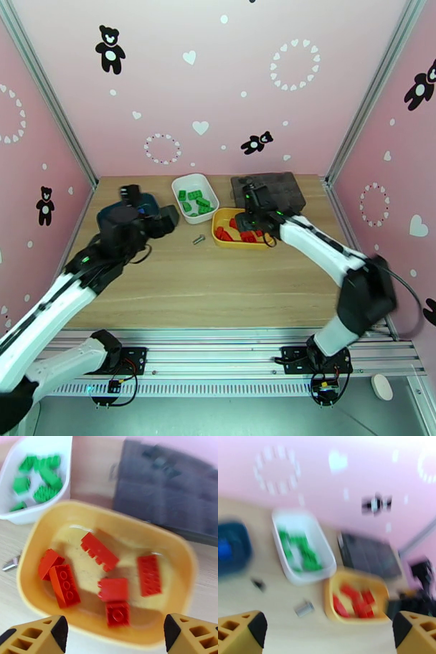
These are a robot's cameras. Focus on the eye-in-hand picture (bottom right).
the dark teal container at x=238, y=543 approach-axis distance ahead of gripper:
0.306 m
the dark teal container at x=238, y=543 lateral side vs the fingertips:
left
